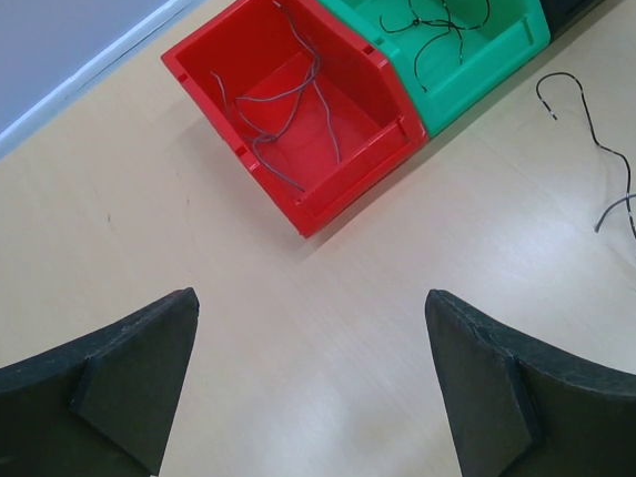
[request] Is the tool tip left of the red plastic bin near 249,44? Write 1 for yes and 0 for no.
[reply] 0
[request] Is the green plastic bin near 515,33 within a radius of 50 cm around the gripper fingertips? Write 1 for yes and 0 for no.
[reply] 1
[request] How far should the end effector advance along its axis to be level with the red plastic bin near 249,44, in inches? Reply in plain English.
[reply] The approach-axis offset between the TCP and the red plastic bin near 249,44 is 11.3 in.
